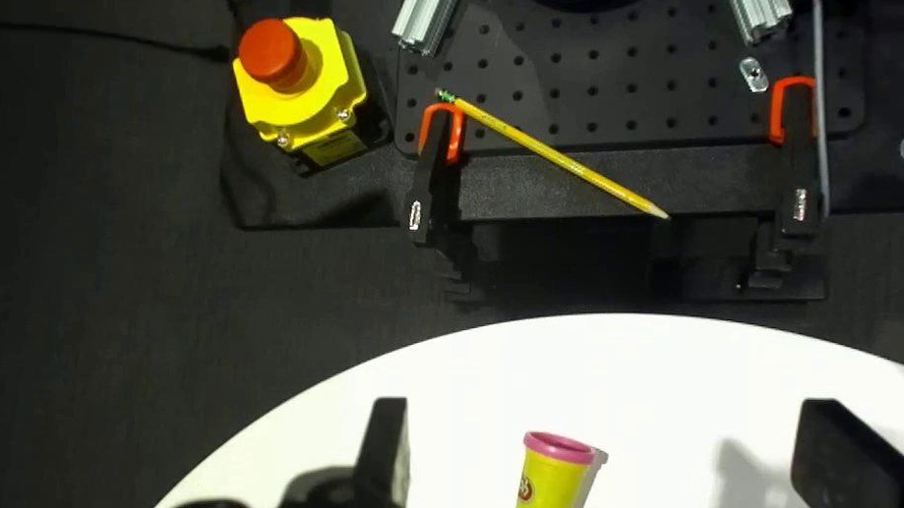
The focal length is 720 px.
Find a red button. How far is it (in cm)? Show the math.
Pixel: (271, 50)
Opposite edges: (247, 31), (300, 77)
Apparent span = sqrt((300 - 247)^2 + (77 - 31)^2) = 70 px
True span: about 4.5 cm
Depth = focal length * true span / apparent span = 720 * 4.5 / 70 = 46.3 cm
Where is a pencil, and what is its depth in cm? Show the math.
Pixel: (598, 180)
Opposite edges: (436, 92), (668, 218)
Apparent span = sqrt((668 - 436)^2 + (218 - 92)^2) = 264 px
True span: about 18.2 cm
Depth = focal length * true span / apparent span = 720 * 18.2 / 264 = 49.6 cm
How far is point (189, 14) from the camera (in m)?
1.550
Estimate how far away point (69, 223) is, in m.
1.561
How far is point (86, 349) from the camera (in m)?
1.511
